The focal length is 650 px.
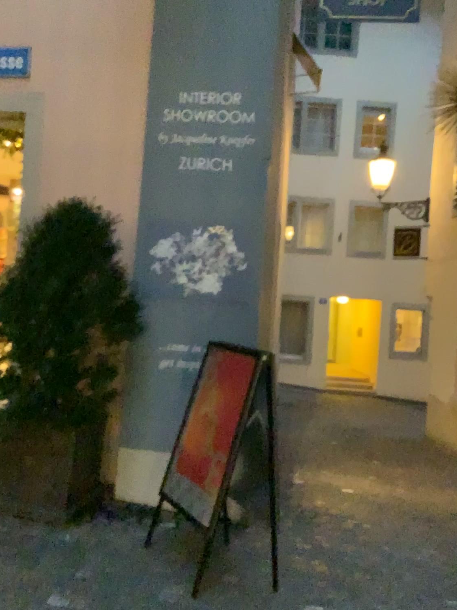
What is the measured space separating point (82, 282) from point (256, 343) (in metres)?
1.13

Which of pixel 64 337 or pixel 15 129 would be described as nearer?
pixel 64 337

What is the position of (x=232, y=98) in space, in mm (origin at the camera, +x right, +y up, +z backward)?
(25, 1327, -4181)

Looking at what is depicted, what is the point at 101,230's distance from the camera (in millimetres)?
3775

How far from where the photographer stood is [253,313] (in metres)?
4.13

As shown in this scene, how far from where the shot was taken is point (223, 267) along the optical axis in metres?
4.17

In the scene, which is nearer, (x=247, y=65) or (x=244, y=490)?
(x=244, y=490)

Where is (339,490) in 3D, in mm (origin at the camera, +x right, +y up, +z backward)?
(846, -1413, -4997)

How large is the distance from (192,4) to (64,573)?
3.44 meters

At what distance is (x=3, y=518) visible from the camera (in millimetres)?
3576

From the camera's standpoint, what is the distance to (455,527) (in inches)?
179

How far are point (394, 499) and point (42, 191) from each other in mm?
3417

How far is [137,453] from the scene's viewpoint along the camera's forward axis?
13.7 feet

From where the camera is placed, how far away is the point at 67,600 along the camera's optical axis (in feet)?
9.09

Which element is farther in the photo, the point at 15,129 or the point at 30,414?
the point at 15,129

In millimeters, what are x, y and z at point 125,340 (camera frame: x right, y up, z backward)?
(-621, -214, -3960)

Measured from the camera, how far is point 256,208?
4.13m

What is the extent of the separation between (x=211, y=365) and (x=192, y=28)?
2.26 meters

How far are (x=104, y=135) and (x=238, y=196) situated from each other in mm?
1048

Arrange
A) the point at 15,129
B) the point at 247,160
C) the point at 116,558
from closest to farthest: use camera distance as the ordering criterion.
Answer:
the point at 116,558
the point at 247,160
the point at 15,129

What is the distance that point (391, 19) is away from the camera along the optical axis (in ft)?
15.1

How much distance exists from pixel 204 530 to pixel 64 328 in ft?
4.25

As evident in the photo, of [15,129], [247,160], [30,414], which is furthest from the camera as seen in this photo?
[15,129]
